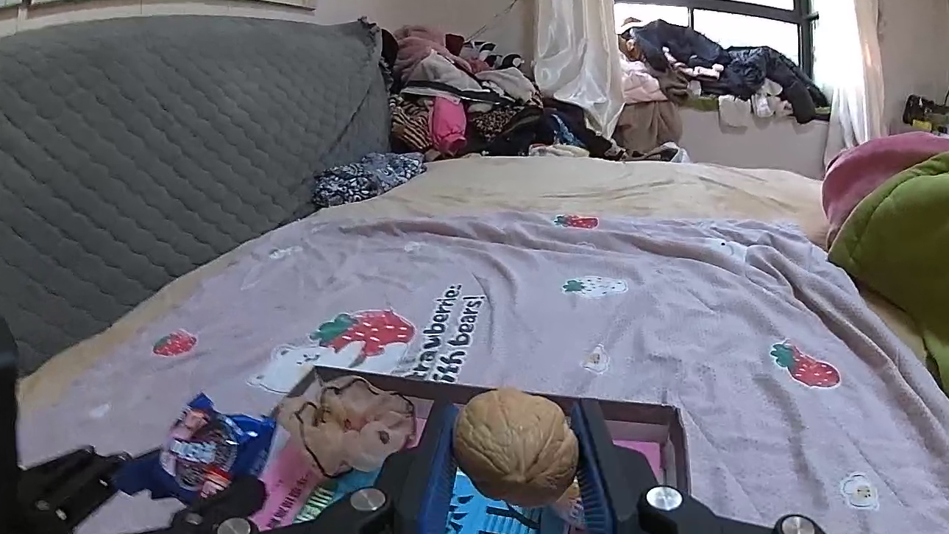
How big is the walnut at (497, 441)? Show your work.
Physical span ~ 2.9 cm
Opposite edges: (454, 429), (576, 464)
Span in the image = sqrt((576 - 454)**2 + (464 - 429)**2) = 127 px
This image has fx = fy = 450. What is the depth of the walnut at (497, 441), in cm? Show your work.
Depth = focal length * physical span / span in the image = 450 * 2.9 / 127 = 10.3 cm
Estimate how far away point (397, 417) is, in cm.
31.6
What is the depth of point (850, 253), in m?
0.492
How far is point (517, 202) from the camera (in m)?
0.970
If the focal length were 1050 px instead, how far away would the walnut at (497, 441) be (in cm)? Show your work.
Depth = focal length * physical span / span in the image = 1050 * 2.9 / 127 = 24.0 cm
